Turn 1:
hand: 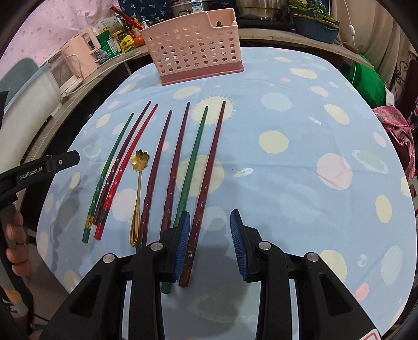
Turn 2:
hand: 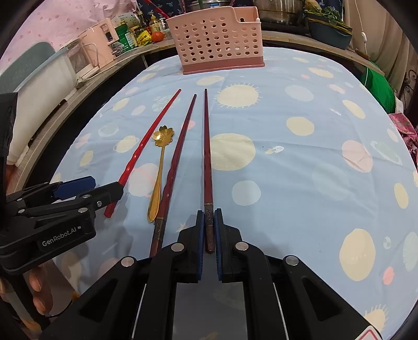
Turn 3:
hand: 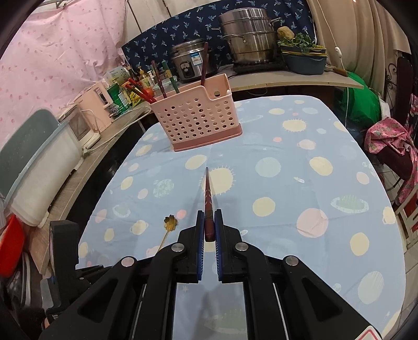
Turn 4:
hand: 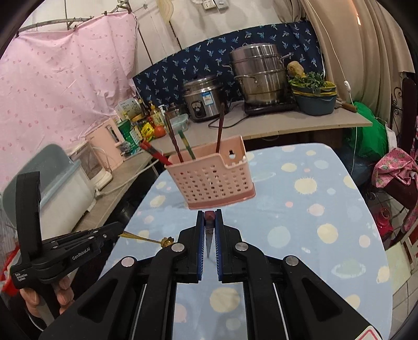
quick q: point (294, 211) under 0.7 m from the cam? Yes
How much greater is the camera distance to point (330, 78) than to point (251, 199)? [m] Roughly 0.293 m
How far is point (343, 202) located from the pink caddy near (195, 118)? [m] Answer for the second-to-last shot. Roughly 0.342 m
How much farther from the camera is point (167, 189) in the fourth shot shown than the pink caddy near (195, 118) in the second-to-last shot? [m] 0.213 m
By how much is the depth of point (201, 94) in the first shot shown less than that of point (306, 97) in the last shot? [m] 0.301 m
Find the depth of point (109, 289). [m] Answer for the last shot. Roughly 0.047 m
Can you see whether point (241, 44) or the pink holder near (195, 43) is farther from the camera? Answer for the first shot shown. Point (241, 44)
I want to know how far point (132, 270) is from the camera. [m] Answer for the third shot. Roughly 0.059 m
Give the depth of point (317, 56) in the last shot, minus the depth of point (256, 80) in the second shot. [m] 0.403 m
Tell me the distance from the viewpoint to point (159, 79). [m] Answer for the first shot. Roughly 0.341 m
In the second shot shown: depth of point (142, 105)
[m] Roughly 0.263 m
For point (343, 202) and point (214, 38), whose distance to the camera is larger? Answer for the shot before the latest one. Point (214, 38)
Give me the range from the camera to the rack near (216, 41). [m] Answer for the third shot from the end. Roughly 0.241 m
